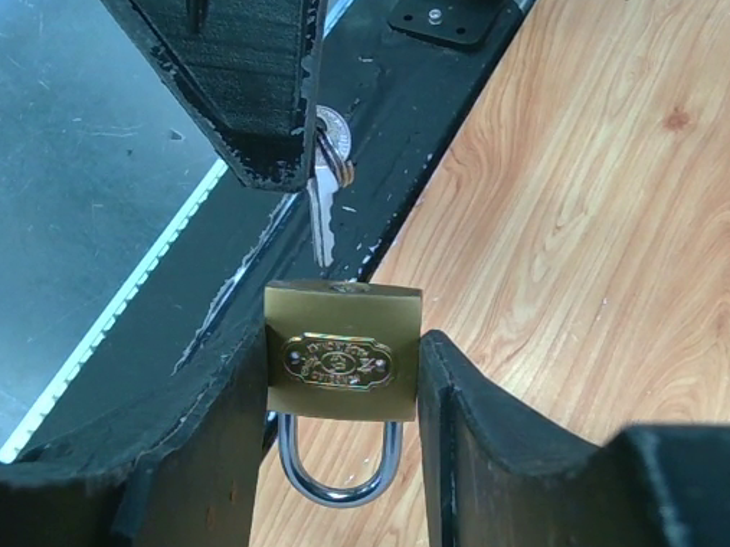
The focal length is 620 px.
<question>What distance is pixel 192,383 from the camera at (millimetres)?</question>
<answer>Estimated at 101 millimetres.</answer>
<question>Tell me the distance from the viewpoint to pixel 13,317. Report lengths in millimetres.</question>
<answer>380 millimetres, roughly.</answer>
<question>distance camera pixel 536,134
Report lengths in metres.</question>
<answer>The depth is 0.372 metres.</answer>
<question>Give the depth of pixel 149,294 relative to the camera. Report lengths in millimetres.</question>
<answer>Its depth is about 367 millimetres.</answer>
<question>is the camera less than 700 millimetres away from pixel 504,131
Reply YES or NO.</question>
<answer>YES.</answer>
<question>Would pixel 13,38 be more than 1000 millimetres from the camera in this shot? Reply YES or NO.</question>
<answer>NO.</answer>
